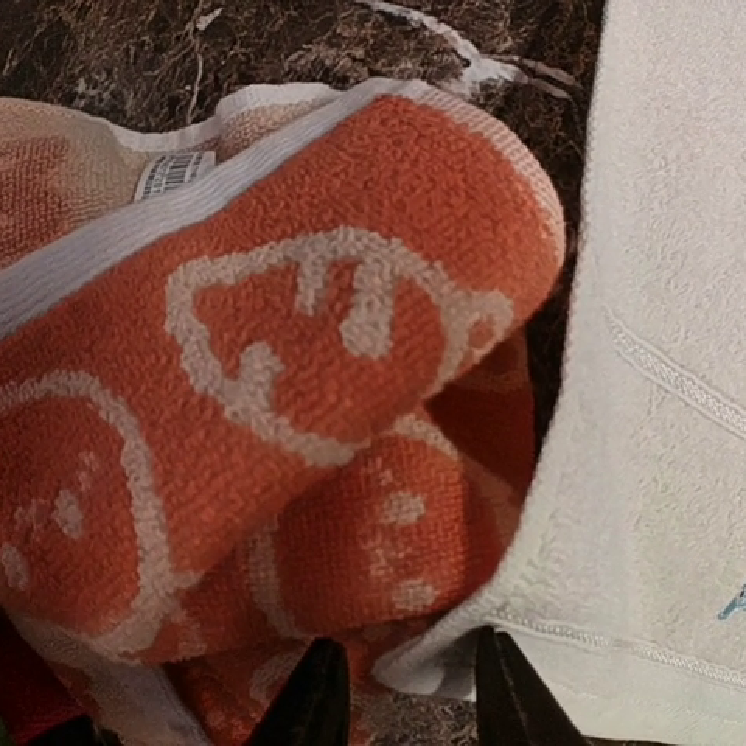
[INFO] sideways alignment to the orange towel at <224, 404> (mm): left by 26
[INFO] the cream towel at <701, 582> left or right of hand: right
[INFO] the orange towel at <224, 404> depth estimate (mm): 68
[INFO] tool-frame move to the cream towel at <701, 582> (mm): right by 86, down by 22, forward by 34
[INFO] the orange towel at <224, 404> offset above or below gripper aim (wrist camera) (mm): up by 55
